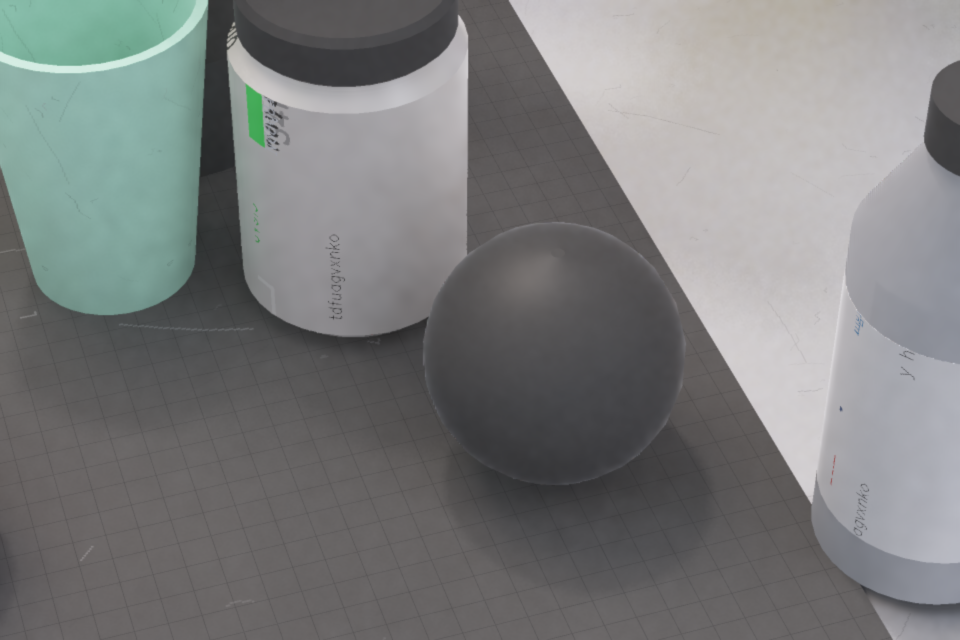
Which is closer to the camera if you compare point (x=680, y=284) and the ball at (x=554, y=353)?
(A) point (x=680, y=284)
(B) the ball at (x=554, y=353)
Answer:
B
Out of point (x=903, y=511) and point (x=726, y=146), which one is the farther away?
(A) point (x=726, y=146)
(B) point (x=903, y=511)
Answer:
A
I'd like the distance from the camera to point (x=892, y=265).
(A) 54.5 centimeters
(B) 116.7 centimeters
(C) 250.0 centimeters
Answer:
A
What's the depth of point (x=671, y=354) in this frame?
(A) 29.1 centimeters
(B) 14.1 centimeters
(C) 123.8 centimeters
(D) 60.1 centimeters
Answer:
D
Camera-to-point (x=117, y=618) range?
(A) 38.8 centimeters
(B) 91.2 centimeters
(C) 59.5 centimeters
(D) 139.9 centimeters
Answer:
C
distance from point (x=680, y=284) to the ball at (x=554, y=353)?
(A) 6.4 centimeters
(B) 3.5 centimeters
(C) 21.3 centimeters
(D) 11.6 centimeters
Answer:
D
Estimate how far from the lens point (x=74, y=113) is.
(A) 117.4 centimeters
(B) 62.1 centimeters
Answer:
B
